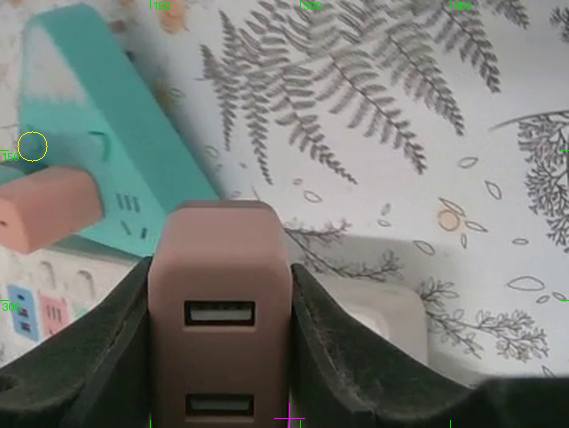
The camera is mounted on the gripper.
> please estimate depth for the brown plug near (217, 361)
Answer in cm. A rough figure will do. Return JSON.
{"result_cm": 11}
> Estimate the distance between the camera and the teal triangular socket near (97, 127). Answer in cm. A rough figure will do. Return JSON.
{"result_cm": 27}
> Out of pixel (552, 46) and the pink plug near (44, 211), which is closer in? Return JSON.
{"result": "pixel (552, 46)"}
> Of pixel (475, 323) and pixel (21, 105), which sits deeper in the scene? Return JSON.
{"result": "pixel (21, 105)"}
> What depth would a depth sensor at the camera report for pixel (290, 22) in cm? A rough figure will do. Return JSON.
{"result_cm": 24}
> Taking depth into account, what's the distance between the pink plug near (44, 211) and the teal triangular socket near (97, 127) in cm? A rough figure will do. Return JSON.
{"result_cm": 5}
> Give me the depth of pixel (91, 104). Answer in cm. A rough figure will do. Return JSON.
{"result_cm": 27}
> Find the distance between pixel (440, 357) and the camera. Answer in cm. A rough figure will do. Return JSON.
{"result_cm": 23}
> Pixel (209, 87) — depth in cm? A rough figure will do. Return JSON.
{"result_cm": 28}
